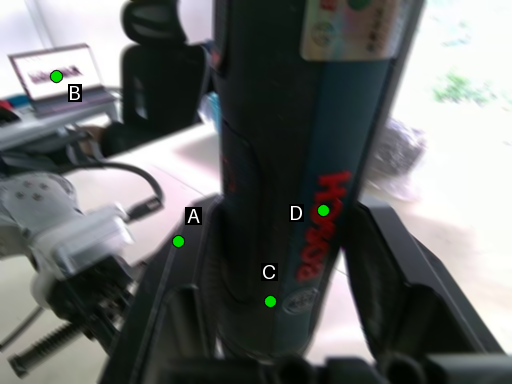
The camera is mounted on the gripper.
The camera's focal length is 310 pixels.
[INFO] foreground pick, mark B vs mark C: mark C
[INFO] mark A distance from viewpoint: 69 mm
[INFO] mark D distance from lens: 70 mm
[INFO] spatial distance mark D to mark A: 33 mm
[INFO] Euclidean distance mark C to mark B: 1788 mm
